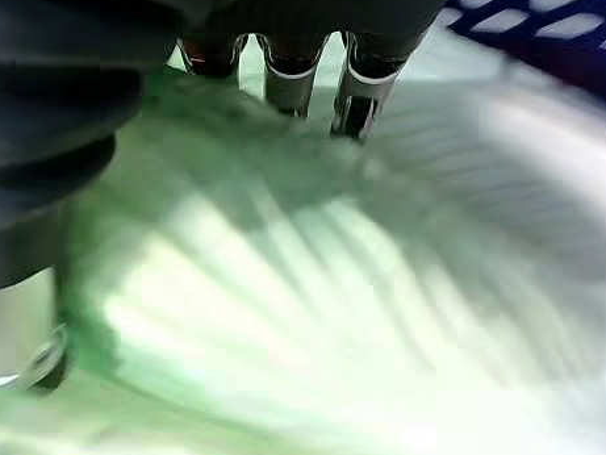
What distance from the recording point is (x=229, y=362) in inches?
3.51

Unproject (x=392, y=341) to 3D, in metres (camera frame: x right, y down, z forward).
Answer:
(0.020, 0.027, 0.100)

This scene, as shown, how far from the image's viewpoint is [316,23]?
0.258ft

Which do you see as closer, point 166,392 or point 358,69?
point 166,392

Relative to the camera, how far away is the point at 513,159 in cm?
17.0

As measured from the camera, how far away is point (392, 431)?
0.335 feet

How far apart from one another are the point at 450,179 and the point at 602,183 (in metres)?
0.051

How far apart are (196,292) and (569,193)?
142 millimetres

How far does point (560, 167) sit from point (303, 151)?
10.7 centimetres

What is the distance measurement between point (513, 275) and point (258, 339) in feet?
0.255

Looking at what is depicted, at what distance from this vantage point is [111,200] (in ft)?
0.280

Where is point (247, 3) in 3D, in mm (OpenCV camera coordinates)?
(-9, -35, 68)

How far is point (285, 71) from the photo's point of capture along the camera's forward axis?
0.136m

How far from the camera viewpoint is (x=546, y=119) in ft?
0.574

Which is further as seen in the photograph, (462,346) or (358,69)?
(358,69)

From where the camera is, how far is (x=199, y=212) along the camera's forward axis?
8.9cm

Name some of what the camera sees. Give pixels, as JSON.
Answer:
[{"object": "cabbage leaf", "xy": [373, 297]}]

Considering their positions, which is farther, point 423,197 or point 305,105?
point 305,105
